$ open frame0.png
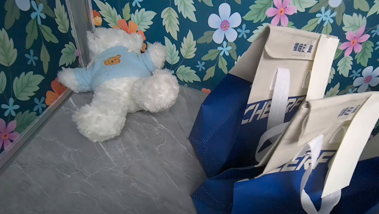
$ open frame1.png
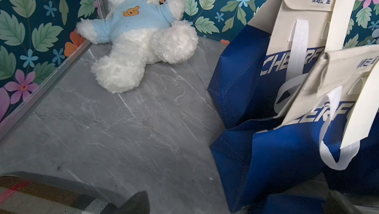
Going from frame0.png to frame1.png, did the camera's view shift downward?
yes
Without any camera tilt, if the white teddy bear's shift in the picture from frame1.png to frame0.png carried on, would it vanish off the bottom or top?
bottom
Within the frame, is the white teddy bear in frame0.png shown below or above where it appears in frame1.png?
below
